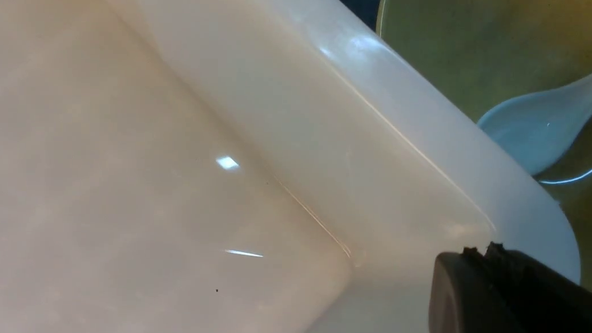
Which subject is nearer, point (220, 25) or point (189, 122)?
point (220, 25)

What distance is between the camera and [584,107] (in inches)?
11.83

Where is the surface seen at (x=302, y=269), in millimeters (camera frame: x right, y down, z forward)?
(4, 58, 293)

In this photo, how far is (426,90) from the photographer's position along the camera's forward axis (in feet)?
0.513

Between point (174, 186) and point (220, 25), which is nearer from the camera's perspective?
point (220, 25)

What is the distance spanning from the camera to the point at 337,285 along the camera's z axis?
290 mm

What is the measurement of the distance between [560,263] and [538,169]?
0.559 feet

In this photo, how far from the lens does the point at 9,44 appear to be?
31.8cm

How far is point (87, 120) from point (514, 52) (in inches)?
10.20

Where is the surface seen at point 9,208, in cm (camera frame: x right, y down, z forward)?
(-16.5, 2.4, 29.6)

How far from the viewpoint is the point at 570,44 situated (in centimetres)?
31.0

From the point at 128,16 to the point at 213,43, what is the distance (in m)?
0.111

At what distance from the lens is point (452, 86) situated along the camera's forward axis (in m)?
0.302

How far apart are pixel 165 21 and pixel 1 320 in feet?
0.610

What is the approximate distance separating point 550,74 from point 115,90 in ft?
0.859

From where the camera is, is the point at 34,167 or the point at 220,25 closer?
the point at 220,25

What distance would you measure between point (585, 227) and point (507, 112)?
3.02 inches

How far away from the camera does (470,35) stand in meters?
0.304

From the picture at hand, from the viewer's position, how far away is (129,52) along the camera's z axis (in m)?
0.322

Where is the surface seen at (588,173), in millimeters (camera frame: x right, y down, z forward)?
(167, 4, 300)

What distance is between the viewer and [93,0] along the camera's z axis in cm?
32.9
